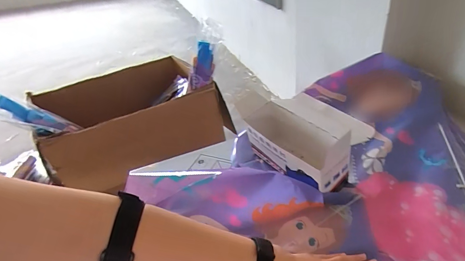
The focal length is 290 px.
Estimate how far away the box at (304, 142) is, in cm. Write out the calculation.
Endpoints: (234, 103), (350, 161)
Actual size ≈ 26.0 cm
Size in pixels = √((350 − 234)² + (161 − 103)²) = 130 px
Distance from the camera = focal length × actual size / size in pixels = 290 × 26.0 / 130 = 58.0 cm
